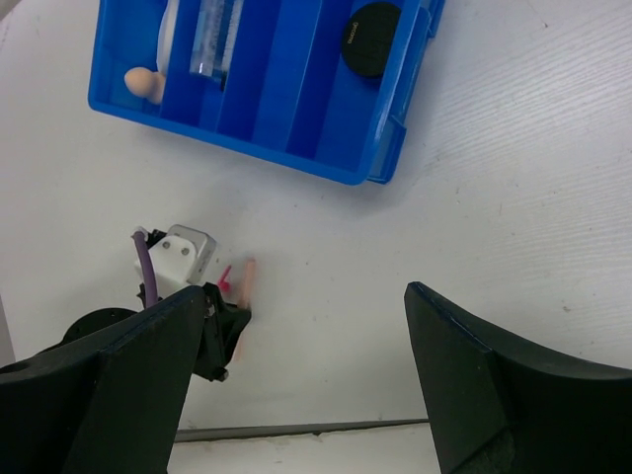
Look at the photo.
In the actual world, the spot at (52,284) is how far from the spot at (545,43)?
72.6 centimeters
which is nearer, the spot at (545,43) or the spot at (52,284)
the spot at (545,43)
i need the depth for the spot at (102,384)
7.9 centimeters
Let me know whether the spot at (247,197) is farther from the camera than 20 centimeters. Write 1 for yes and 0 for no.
1
